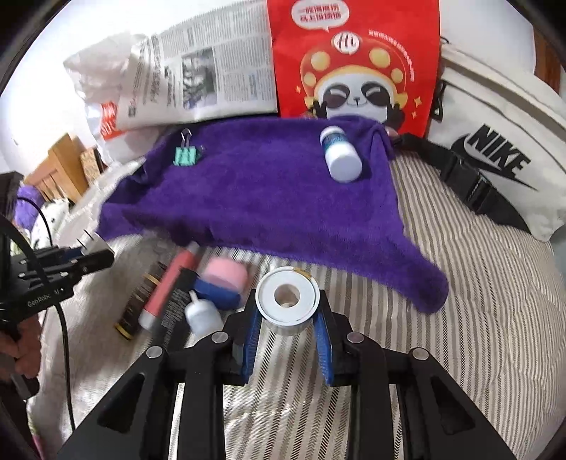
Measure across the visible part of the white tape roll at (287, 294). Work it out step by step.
Real span ≈ 2.9 cm
Opposite edges: (258, 284), (312, 314)
Apparent span = √((312 − 258)² + (314 − 284)²) = 62 px
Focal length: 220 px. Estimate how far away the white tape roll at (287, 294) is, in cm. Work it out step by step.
Depth = focal length × real span ÷ apparent span = 220 × 2.9 ÷ 62 = 10.3 cm
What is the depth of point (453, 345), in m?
0.11
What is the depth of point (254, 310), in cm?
9.3
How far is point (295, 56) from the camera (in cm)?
21.5
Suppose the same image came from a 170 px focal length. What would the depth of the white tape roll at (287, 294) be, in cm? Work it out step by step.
Depth = focal length × real span ÷ apparent span = 170 × 2.9 ÷ 62 = 8.0 cm
